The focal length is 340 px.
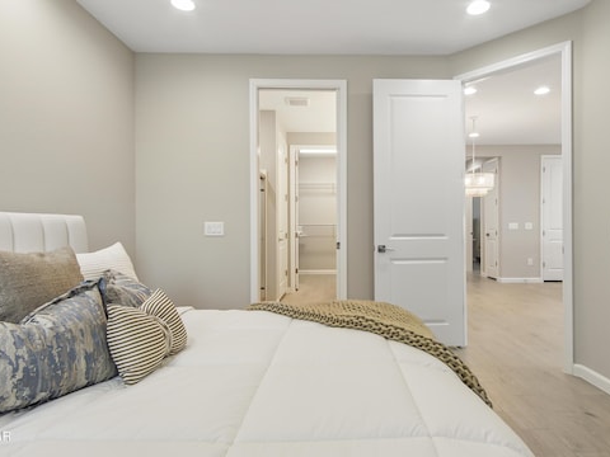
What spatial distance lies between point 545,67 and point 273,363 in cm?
404

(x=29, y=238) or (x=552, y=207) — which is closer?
(x=29, y=238)

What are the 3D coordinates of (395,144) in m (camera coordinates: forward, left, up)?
(2.87, -0.81, 0.74)

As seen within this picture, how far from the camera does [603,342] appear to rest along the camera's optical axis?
209 cm

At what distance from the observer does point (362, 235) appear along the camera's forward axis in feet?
10.0

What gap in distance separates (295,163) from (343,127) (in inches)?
118

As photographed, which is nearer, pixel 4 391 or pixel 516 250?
pixel 4 391

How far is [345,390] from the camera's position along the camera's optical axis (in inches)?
35.5

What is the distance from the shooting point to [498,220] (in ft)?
20.7

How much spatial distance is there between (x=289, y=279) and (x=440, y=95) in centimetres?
383

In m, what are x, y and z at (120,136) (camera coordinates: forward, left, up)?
(2.98, 1.51, 0.76)

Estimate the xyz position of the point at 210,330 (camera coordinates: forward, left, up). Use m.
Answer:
(1.54, 0.41, -0.45)

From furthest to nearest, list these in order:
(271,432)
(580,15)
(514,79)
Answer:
(514,79) > (580,15) > (271,432)

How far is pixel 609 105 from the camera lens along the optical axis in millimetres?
2036

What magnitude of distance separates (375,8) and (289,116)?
2.75 metres

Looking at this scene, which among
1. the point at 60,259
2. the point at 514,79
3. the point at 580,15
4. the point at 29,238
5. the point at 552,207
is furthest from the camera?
the point at 552,207

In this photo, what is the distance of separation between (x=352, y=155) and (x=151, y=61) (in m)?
1.97

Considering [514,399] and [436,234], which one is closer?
[514,399]

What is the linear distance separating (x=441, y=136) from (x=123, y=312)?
267 centimetres

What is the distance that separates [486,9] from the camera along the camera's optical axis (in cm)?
230

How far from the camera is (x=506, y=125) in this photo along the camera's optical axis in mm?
5095

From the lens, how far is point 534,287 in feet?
18.3

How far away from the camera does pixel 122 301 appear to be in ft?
4.15
